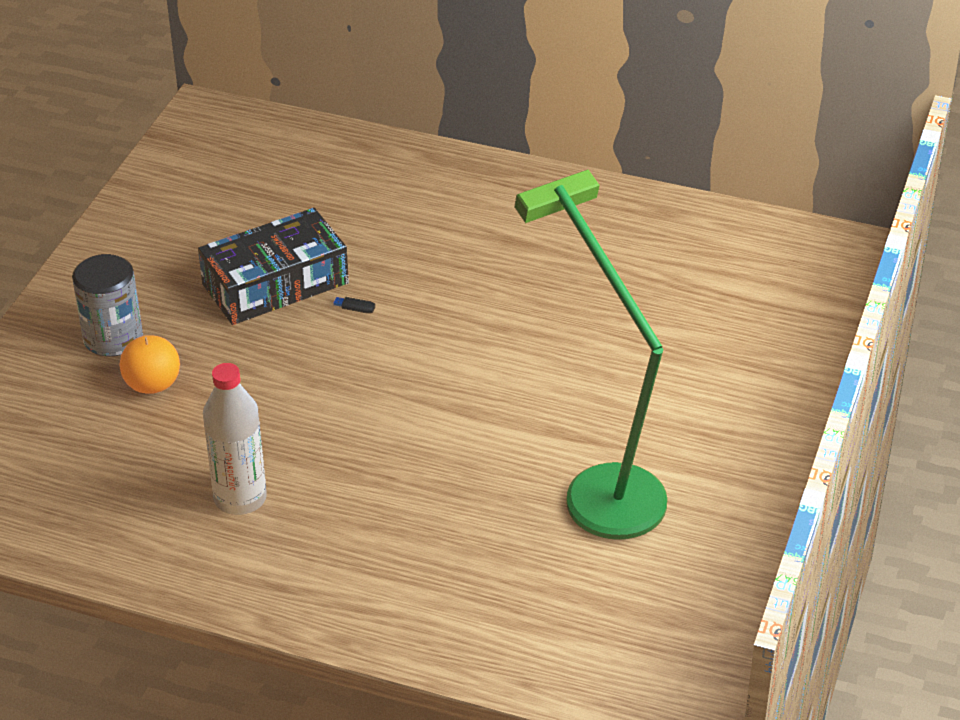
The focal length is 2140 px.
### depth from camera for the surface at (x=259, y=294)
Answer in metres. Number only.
2.68

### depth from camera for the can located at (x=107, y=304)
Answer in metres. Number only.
2.59

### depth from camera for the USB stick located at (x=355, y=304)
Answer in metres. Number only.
2.70

